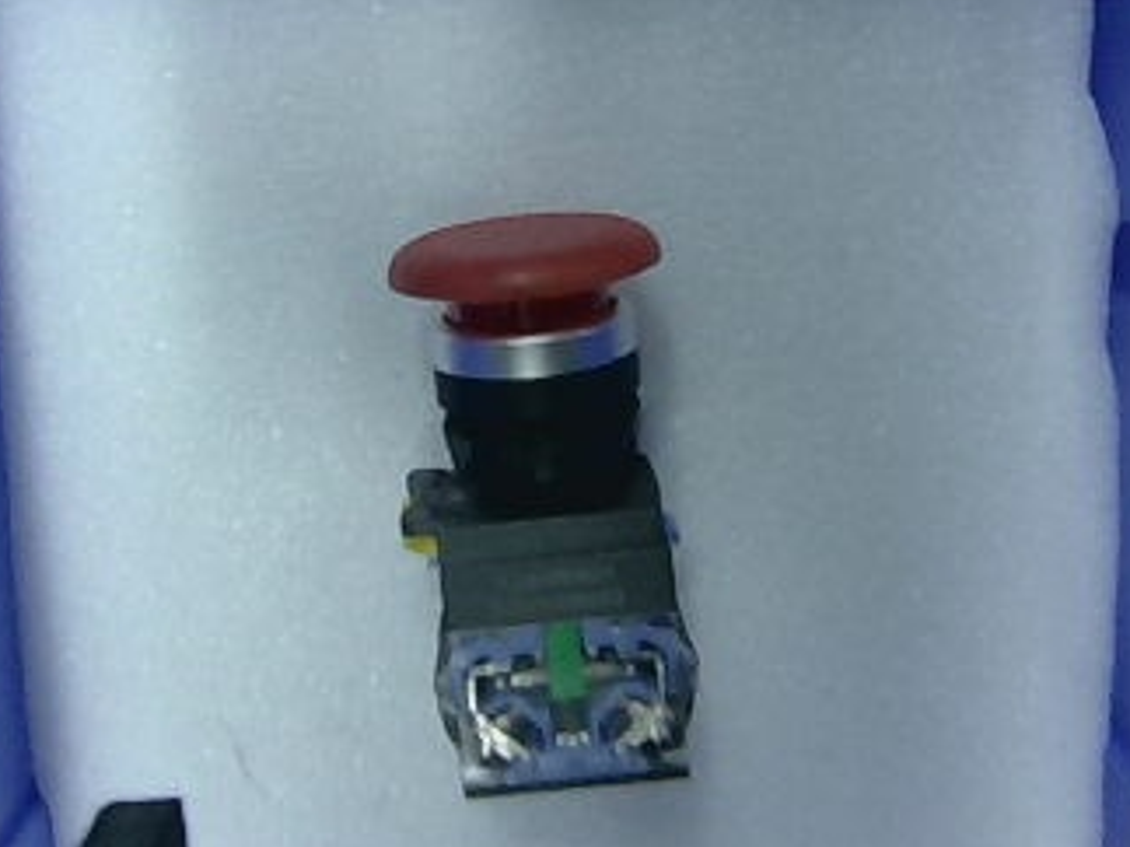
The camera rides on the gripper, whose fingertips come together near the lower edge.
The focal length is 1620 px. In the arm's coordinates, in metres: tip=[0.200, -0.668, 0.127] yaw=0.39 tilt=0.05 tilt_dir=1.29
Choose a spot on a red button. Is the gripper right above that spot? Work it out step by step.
Red button: pixel (537, 491)
Where the gripper would land: (647, 621)
Error right in the picture ~ -0.015 m
Error up in the picture ~ 0.018 m
Picture right, in the arm's axes = (cos(yaw), sin(yaw)) = (cos(0.39), sin(0.39)) = (0.925, 0.380)
Picture up, in the arm's axes = (-sin(yaw), cos(yaw)) = (-0.380, 0.925)
Move = error right * picture right + error up * picture up = -0.015 * (0.925, 0.380) + 0.018 * (-0.380, 0.925) = (-0.021, 0.011) m
New position = tip + move = (0.200, -0.668) + (-0.021, 0.011) = (0.179, -0.657) m
Distance to move = sqrt((-0.021)**2 + 0.011**2) = 0.024 m
Lined up (within 0.02 m)? 0.024 >= 0.02, so no
